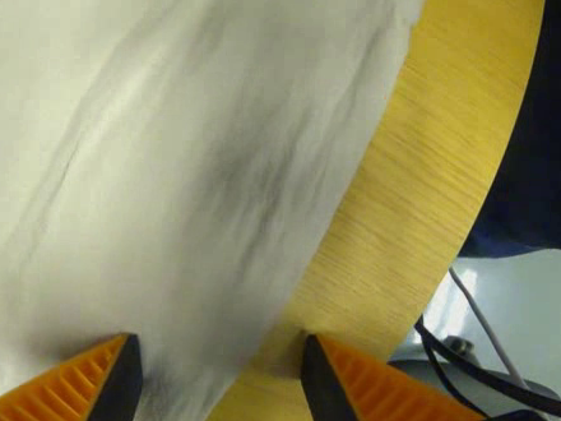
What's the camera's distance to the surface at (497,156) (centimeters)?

The surface at (497,156) sits about 15.6 cm away.

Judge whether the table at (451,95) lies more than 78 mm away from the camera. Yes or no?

Yes.

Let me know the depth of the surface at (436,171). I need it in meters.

Looks like 0.152 m.

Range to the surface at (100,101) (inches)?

Close to 5.3 in.

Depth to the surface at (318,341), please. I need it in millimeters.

The camera is 140 mm from the surface at (318,341).

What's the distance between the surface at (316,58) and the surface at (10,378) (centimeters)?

About 19.3 cm apart.

